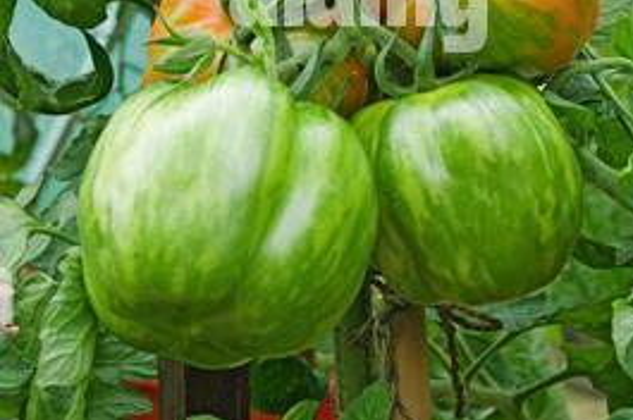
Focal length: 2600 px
- How wide is the green striped tomato at 225,220 from the gripper's point of view in cm? Return JSON.
- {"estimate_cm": 7.9}
- For the log: distance between the tomato cluster at 404,173 and the green striped tomato at 225,220 in cm? Return JSON.
- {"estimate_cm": 6.3}
- Order the orange ripening tomato at 213,20 and the green striped tomato at 225,220 by distance to the camera: which is closest? Return JSON.
- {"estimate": "green striped tomato"}
